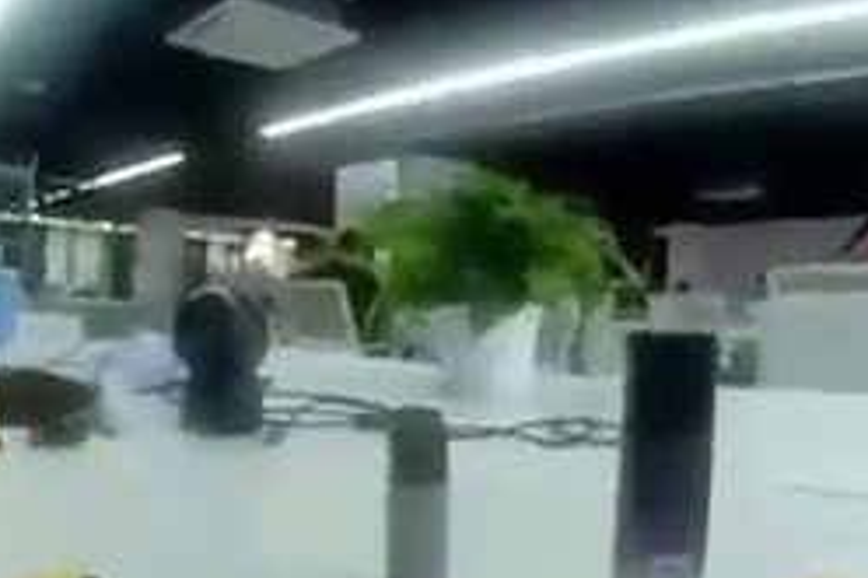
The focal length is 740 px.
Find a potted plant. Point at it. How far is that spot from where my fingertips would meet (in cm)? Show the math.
Where the fingertips would meet: at (526, 543), depth: about 12.8 cm
Potted plant: at (474, 253), depth: about 94.5 cm
Ahead = object depth - fingertip depth = 94.5 - 12.8 = 81.7 cm
Right of the fingertips: about 0.1 cm
Down from the fingertips: about -3.8 cm
Straight-line distance = sqrt(ahead^2 + right^2 + down^2) = sqrt(81.7^2 + 0.1^2 + (-3.8)^2) = 81.8 cm
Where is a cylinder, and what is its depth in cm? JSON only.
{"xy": [659, 541], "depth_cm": 22.3}
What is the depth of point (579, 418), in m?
0.816
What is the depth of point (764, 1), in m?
3.700
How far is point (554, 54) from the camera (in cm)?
429.1
